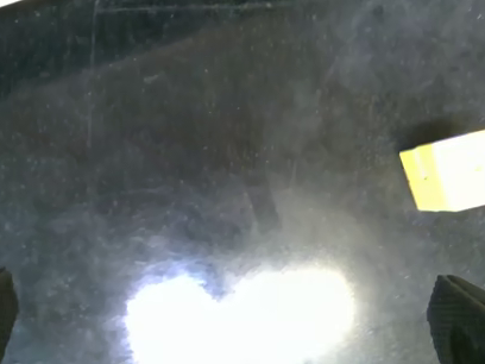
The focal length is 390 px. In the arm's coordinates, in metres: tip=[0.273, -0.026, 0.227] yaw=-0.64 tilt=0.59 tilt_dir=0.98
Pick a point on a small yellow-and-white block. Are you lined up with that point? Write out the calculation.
Small yellow-and-white block: pixel (463, 169)
Where the gripper would land: (210, 220)
Error right in the picture ≈ 0.177 m
Error up in the picture ≈ 0.043 m
Picture right, in the arm's axes = (cos(yaw), sin(yaw)) = (cos(-0.64), sin(-0.64)) = (0.802, -0.597)
Picture up, in the arm's axes = (-sin(yaw), cos(yaw)) = (0.597, 0.802)
Move = error right × picture right + error up × picture up = 0.177 × (0.802, -0.597) + 0.043 × (0.597, 0.802) = (0.168, -0.071) m
Target = tip + move = (0.273, -0.026) + (0.168, -0.071) = (0.441, -0.097) m
Length of the move = √(0.168² + (-0.071)²) = 0.182 m
Lined up (within 0.02 m)? 0.182 ≥ 0.02, so no
